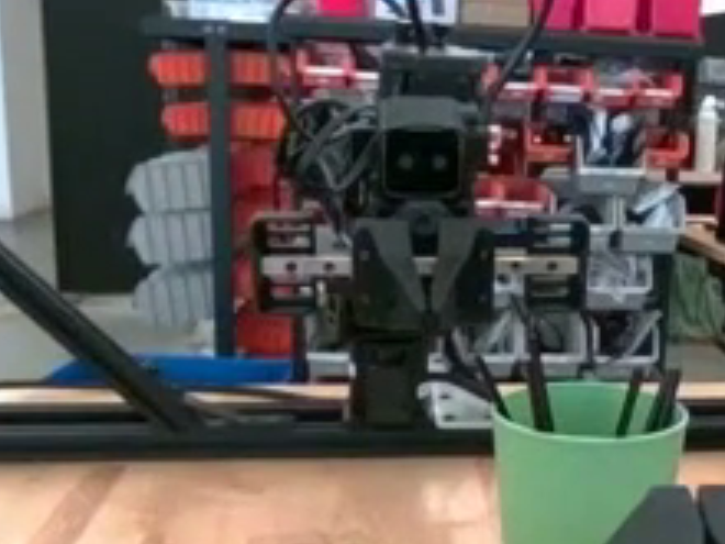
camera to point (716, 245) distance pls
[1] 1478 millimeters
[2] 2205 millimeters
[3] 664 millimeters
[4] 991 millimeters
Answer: [2]
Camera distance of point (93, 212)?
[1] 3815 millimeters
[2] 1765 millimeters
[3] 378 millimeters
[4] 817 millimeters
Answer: [1]
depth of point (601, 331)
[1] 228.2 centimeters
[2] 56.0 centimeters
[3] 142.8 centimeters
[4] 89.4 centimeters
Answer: [1]
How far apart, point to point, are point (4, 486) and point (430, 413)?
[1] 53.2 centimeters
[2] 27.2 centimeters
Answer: [2]
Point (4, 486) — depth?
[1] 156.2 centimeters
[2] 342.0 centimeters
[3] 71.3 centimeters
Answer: [3]
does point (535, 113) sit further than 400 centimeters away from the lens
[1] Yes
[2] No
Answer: [2]
